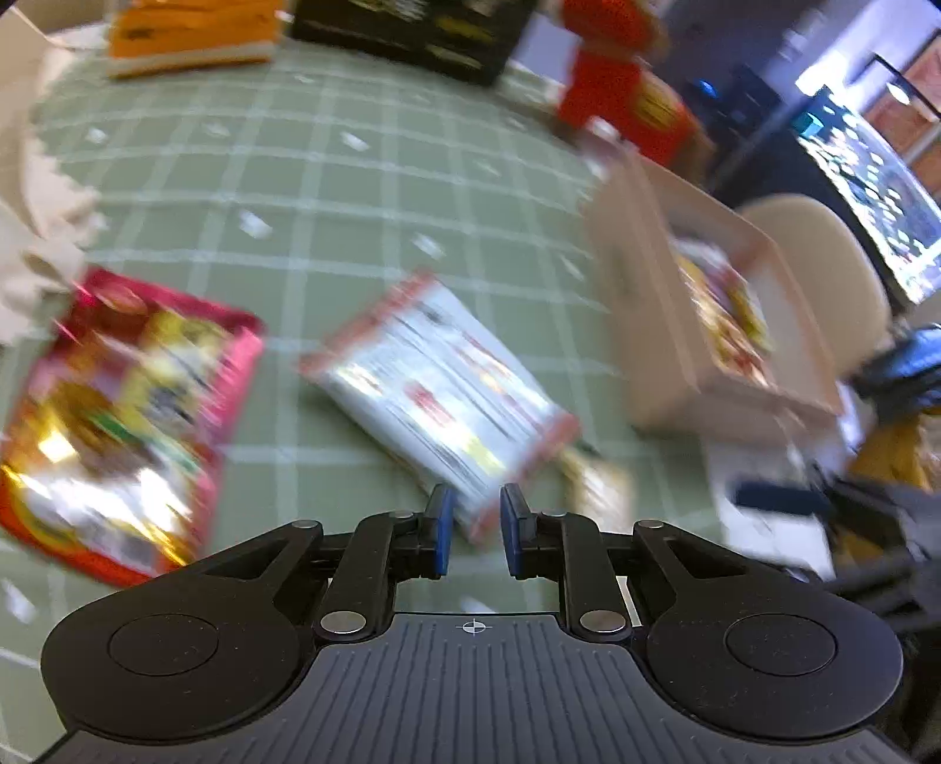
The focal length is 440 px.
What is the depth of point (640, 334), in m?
0.251
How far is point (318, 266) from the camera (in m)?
0.209
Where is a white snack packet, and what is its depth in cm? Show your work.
Position in the image: (443, 395)
Edge pixels: (360, 316), (522, 476)
Size in pixels = sqrt((522 - 360)^2 + (476 - 316)^2) = 228 px
Actual size ≈ 10.0 cm
Depth = focal length * actual size / size in pixels = 440 * 10.0 / 228 = 19.3 cm
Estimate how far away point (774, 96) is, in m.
1.368
